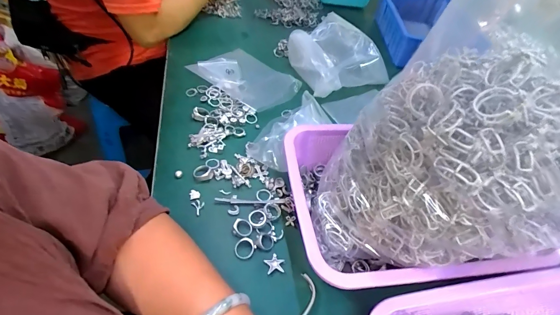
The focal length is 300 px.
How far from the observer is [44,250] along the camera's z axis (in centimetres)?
19.7

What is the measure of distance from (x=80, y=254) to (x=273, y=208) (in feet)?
0.748

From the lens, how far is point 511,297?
289mm

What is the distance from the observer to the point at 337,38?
0.630 metres

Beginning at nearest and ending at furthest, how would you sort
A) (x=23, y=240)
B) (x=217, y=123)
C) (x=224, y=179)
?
1. (x=23, y=240)
2. (x=224, y=179)
3. (x=217, y=123)

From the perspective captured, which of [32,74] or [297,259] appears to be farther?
[32,74]

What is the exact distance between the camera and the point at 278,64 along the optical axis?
674 mm

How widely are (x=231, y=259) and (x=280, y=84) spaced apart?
33.7 centimetres

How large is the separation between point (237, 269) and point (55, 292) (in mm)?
191

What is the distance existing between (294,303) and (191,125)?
12.33 inches

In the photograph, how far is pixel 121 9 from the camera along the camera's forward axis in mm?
577

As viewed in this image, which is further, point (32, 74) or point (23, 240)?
point (32, 74)

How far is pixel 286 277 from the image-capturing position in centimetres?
35.8

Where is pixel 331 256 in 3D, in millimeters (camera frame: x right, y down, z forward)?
(59, 114, 348)

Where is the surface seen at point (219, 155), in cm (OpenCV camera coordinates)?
(-9.3, -0.4, 47.0)

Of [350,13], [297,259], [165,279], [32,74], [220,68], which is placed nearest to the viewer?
[165,279]

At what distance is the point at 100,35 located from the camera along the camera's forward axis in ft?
2.302

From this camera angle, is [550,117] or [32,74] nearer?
[550,117]

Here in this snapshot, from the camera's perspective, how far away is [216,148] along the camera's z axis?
0.471 metres

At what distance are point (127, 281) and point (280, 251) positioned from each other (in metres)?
0.172

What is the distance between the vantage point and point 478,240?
0.246 metres

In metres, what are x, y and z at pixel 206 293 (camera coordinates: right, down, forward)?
(-0.068, 0.126, 0.283)

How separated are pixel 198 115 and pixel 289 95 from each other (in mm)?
175
